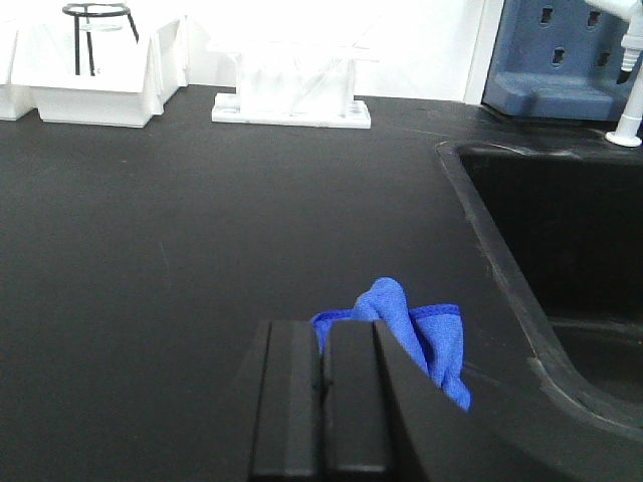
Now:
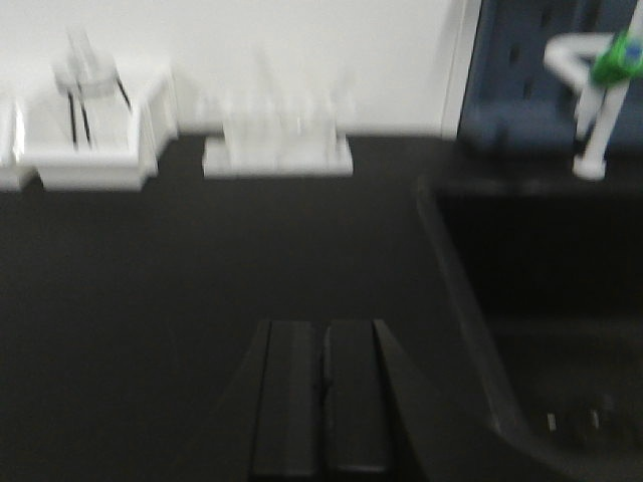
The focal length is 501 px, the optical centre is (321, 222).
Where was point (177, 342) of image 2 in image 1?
[170, 257]
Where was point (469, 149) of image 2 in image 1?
[495, 113]
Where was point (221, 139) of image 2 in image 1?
[232, 90]
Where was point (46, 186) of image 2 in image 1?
[43, 116]
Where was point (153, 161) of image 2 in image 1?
[158, 99]
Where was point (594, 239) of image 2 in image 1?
[626, 213]
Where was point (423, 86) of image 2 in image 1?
[448, 49]
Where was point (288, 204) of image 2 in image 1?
[300, 147]
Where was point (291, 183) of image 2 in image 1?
[304, 131]
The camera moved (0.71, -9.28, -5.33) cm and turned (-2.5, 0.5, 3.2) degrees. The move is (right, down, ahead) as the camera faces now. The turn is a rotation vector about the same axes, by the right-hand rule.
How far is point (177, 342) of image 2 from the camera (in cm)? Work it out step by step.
Same point in image 1: (170, 257)
Lens distortion: small
With the camera's turn undone = (170, 257) rotated by (2.5, -0.5, -3.2) degrees = (167, 244)
Disparity in y = 244 − 342 = -98 px
Pixels from centre = 244 − 222 = 22 px
Depth = (focal length × move down − pixels from centre × move ahead) / disparity = (501 × (-9.28) − 22 × (-5.33)) / (-98) = (-4649.28 − (-117.26)) / (-98) = -4532.02 / (-98) = 46.2 cm
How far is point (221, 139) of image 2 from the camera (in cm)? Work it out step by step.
Same point in image 1: (232, 90)
Lens distortion: small
With the camera's turn undone = (232, 90) rotated by (2.5, -0.5, -3.2) degrees = (218, 72)
Disparity in y = 72 − 139 = -67 px
Pixels from centre = 72 − 222 = -150 px
Depth = (focal length × move down − pixels from centre × move ahead) / disparity = (501 × (-9.28) − (-150) × (-5.33)) / (-67) = (-4649.28 − 799.5) / (-67) = -5448.78 / (-67) = 81.3 cm
